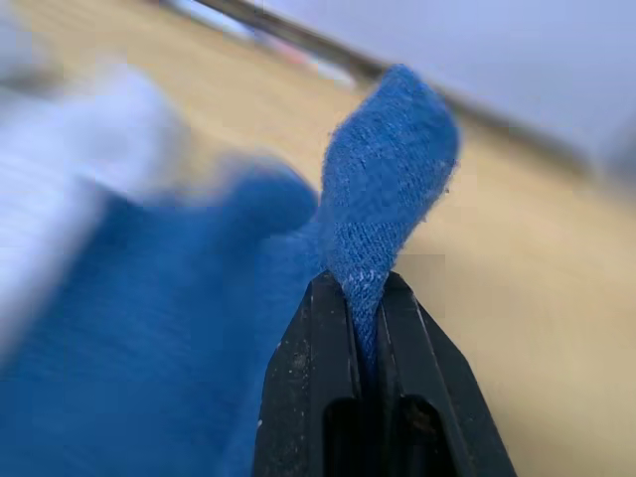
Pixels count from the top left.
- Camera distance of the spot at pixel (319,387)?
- 6.1 centimeters
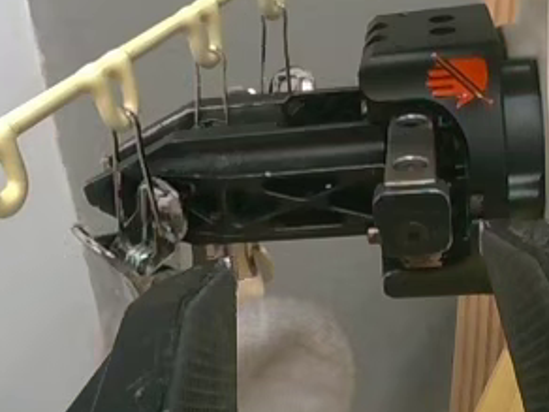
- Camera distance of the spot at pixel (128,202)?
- 15.9 centimeters
